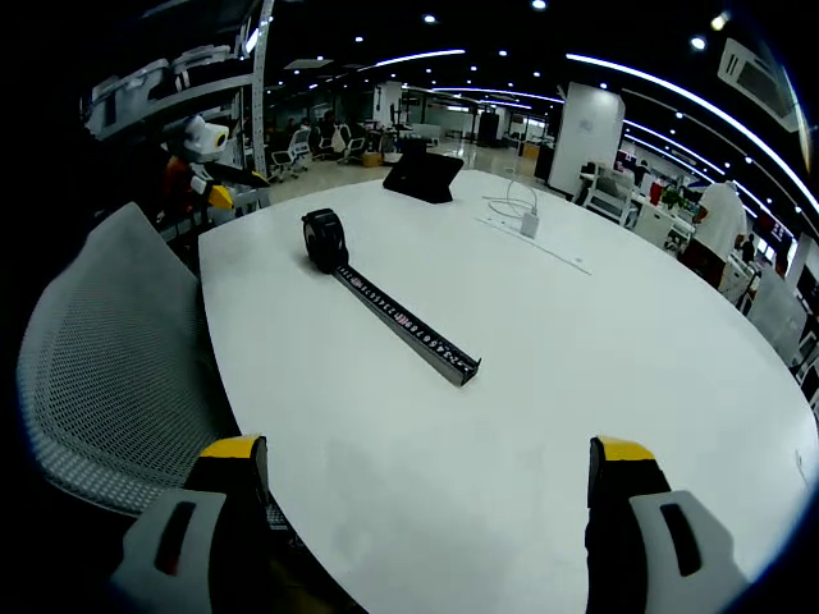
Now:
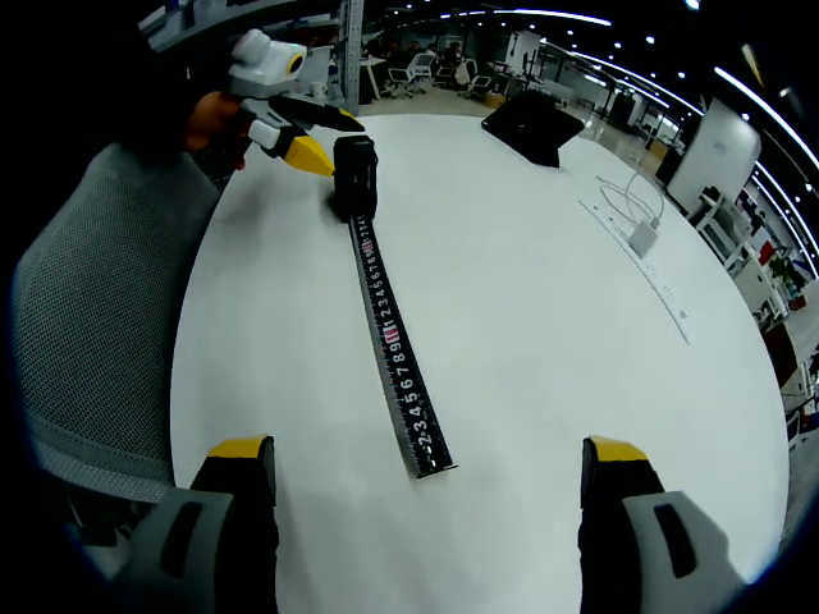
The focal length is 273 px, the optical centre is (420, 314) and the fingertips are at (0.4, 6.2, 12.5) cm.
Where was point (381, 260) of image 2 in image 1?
[371, 285]
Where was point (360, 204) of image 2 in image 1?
[335, 259]
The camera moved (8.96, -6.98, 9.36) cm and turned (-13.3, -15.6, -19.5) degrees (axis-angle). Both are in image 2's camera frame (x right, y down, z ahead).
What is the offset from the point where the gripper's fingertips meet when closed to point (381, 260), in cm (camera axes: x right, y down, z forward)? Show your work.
Same point in image 1: (371, 285)
Lens distortion: small
Corrected for the turn = (371, 285) rotated by (13.3, 15.6, 19.5) degrees = (469, 216)
Parallax in x = 469 - 381 = 88 px
Pixels from centre = 469 - 420 = 49 px
Depth = (focal length × move right - pixels from centre × move ahead) / parallax = (273 × 8.96 - 49 × 9.36) / 88 = (2446.08 - 458.64) / 88 = 1987.44 / 88 = 22.6 cm
Right of the camera = (x - centre x) × depth / focal length = (381 - 420) × 22.6 / 273 = -3.2 cm
Down from the camera = (y - centre y) × depth / focal length = (260 - 314) × 22.6 / 273 = -4.5 cm
From the fingertips = (right, down, depth) - fingertips = (-3.2, -4.5, 22.6) - (0.4, 6.2, 12.5) = (-3.6, -10.7, 10.1) cm
Between the fingers? no
